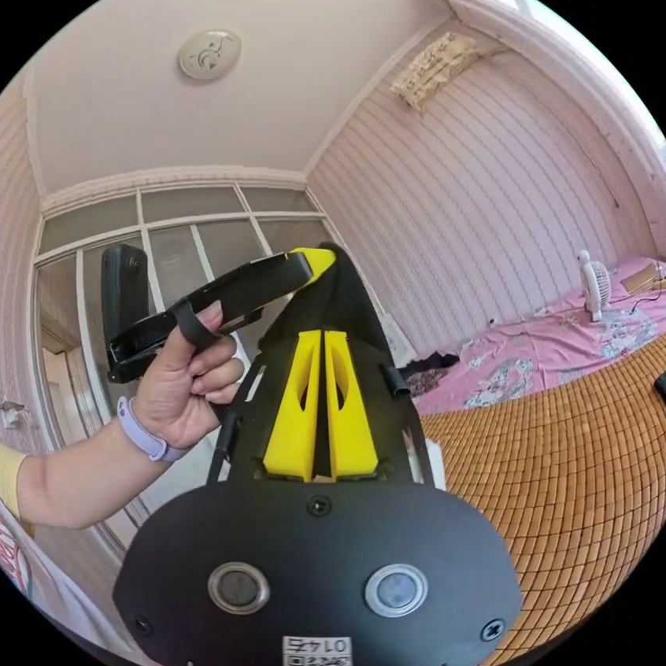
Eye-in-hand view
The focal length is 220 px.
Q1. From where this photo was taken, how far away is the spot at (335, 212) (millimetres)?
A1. 2536 millimetres

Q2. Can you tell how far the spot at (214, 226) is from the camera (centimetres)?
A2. 187.1 centimetres

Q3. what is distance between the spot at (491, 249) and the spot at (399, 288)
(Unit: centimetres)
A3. 105.8 centimetres

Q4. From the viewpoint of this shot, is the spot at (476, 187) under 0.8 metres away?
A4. no

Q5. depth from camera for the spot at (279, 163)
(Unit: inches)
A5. 91.0 inches

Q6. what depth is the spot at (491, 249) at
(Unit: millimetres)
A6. 1572 millimetres

